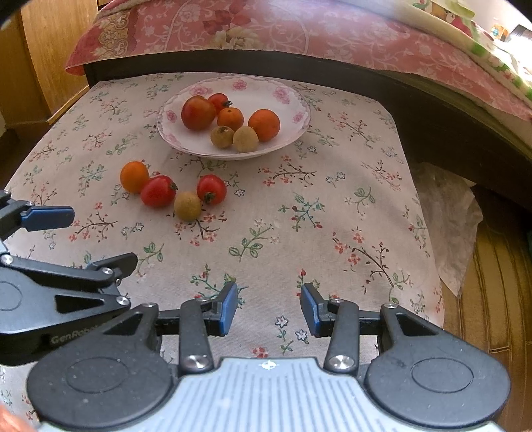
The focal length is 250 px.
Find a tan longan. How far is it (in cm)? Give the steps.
Pixel: (188, 205)
Opposite edges: (187, 191), (187, 221)
Span in the image = 221 − 191 = 30 px
Actual span ≈ 2.7 cm
Depth = focal length × actual span ÷ span in the image = 250 × 2.7 ÷ 30 = 22.5 cm
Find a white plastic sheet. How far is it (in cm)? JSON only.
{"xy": [446, 213], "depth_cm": 55.1}
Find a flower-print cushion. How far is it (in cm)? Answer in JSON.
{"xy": [349, 206], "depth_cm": 24.0}
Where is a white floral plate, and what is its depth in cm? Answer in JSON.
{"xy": [296, 131], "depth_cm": 25.3}
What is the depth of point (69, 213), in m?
0.154
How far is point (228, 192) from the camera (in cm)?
24.3
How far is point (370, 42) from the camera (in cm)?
28.4
